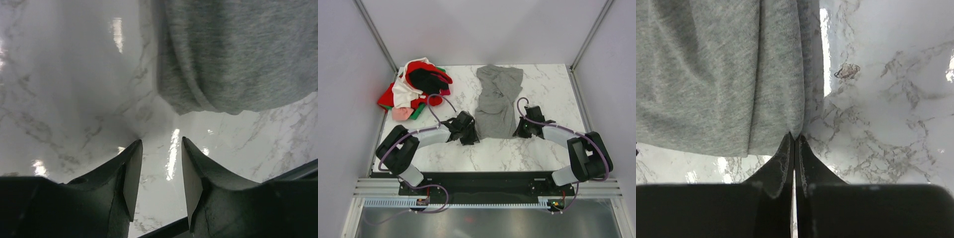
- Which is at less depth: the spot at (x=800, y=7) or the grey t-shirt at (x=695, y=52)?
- the spot at (x=800, y=7)
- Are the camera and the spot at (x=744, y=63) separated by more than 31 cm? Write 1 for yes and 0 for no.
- 0
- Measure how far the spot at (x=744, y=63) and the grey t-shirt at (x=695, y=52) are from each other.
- about 3.2 cm
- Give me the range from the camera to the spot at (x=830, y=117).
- about 14.2 cm
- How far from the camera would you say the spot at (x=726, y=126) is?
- about 15.7 cm
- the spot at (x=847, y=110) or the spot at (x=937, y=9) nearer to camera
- the spot at (x=937, y=9)
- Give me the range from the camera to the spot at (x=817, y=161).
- about 10.1 cm
